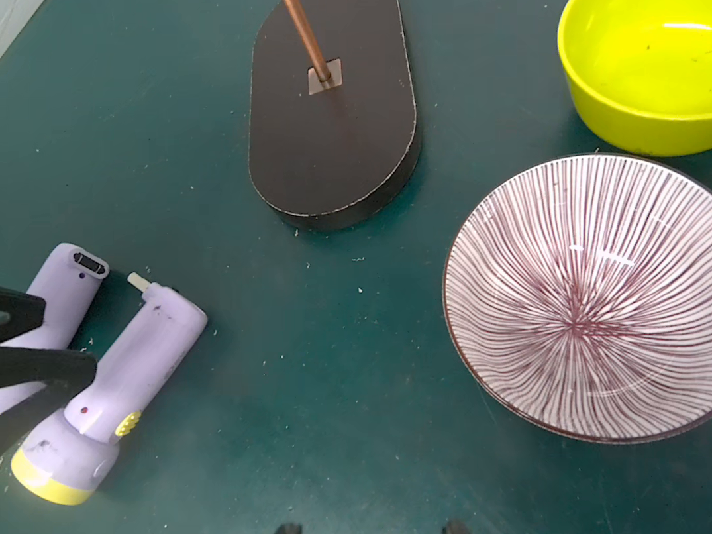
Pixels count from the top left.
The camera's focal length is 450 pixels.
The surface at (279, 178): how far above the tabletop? 0.8 inches
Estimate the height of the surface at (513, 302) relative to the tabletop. 1.0 inches
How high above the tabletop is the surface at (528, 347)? 0.8 inches
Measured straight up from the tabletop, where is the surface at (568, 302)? 0.6 inches
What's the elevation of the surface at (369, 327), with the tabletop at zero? 0.0 inches
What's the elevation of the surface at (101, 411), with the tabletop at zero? 1.3 inches
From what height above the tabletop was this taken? 9.3 inches
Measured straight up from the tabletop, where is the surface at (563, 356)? 0.7 inches
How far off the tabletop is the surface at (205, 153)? 0.0 inches
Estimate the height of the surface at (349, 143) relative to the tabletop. 0.7 inches
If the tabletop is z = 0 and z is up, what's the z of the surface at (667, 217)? 1.2 inches
